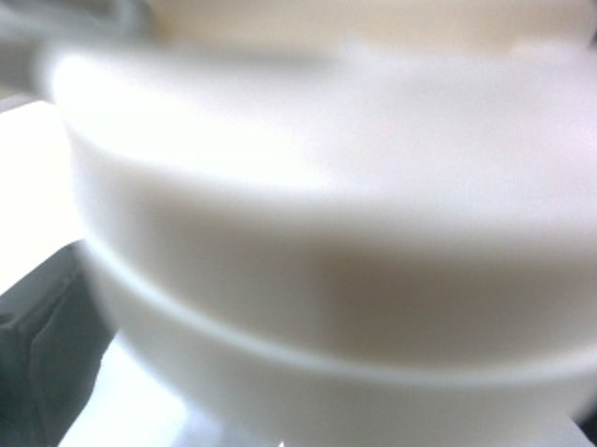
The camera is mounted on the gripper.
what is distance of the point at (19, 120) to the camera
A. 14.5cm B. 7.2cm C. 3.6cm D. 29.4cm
D

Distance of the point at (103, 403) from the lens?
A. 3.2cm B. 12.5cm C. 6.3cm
B

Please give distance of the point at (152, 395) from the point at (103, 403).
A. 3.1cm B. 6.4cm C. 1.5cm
C

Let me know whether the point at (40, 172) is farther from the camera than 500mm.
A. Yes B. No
B

